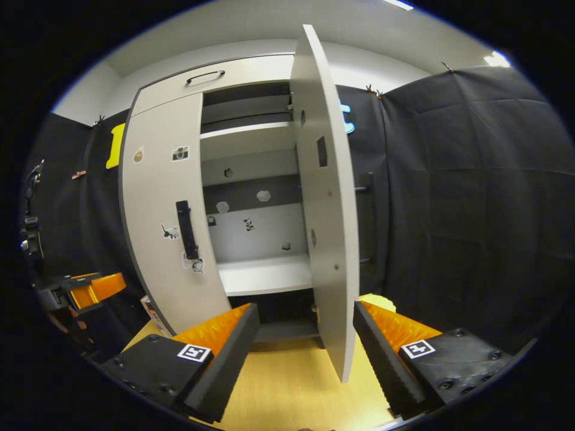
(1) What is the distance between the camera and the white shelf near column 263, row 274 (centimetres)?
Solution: Maybe 48.8cm.
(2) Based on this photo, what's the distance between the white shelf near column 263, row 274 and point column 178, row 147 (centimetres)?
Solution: Best guess: 40.1cm.
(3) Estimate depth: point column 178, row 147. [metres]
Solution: The depth is 0.309m.
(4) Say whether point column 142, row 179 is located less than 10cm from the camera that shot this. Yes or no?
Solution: No.
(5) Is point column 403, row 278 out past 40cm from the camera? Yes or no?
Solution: Yes.
